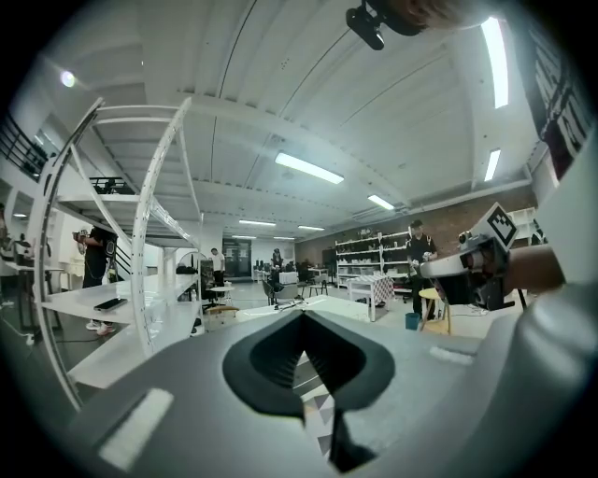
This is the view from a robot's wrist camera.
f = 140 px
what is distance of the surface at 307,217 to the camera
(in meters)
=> The surface at 307,217 sits about 5.10 metres away.
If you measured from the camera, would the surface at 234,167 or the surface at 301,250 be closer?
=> I'd say the surface at 234,167.
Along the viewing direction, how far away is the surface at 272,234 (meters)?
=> I'd estimate 5.28 metres.
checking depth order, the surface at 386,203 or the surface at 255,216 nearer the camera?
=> I'd say the surface at 386,203.
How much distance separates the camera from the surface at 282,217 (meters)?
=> Maybe 5.14 metres.
